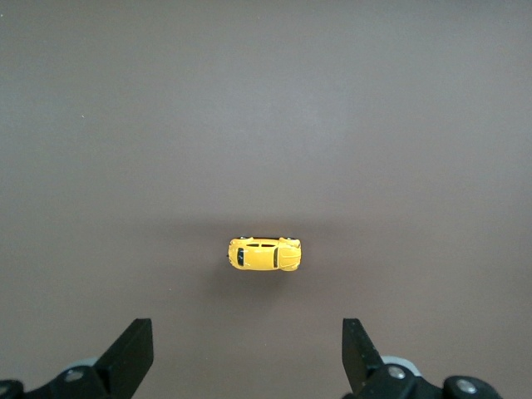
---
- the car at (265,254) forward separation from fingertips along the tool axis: 0.280 meters
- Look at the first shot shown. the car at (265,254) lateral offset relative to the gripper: Right 0.004 meters
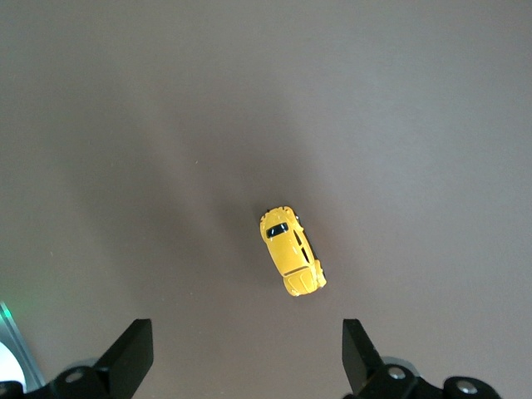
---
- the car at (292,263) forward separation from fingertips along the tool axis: 0.183 meters
